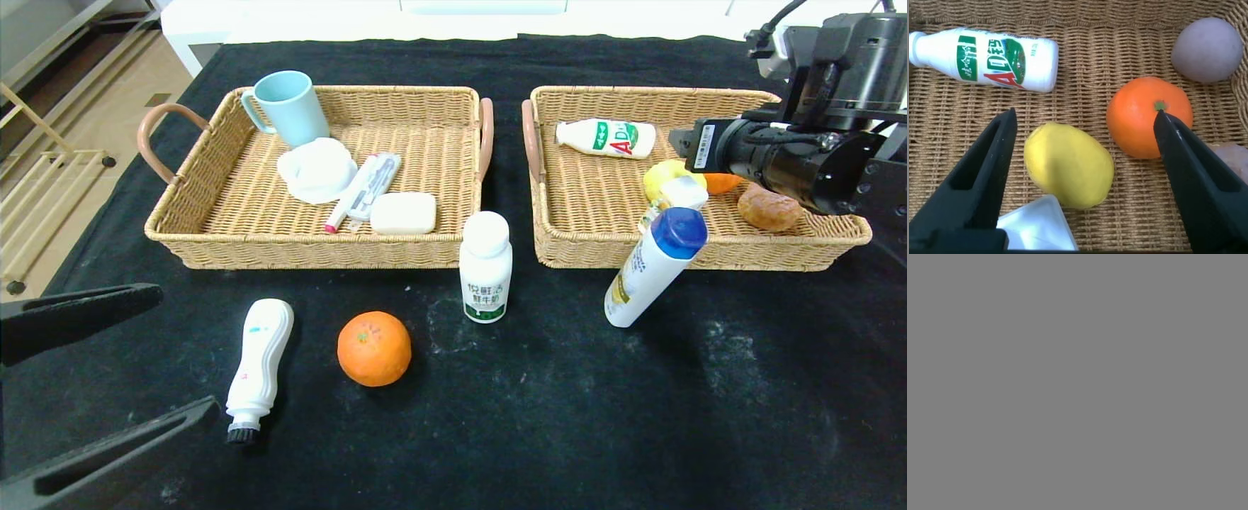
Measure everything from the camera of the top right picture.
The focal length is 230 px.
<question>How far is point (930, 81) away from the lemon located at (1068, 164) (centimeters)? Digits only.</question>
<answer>18.6</answer>
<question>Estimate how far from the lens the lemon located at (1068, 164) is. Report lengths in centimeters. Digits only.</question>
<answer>16.6</answer>
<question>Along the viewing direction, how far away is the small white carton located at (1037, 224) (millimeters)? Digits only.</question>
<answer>130</answer>
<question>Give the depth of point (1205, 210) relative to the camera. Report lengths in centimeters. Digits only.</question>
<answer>8.0</answer>
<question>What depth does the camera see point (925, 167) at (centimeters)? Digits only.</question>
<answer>21.3</answer>
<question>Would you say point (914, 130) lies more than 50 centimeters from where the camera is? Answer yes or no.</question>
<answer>No</answer>
